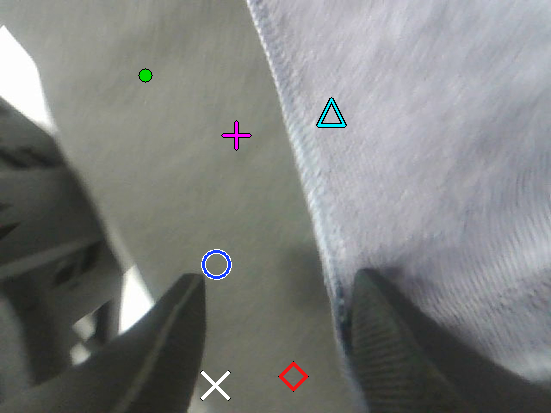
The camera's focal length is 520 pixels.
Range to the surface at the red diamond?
around 7.4 inches
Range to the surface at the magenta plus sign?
around 6.5 inches
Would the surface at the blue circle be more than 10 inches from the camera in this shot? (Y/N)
N
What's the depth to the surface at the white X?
around 8.3 inches
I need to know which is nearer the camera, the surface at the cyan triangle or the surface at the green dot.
the surface at the cyan triangle
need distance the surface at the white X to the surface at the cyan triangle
around 4.9 inches
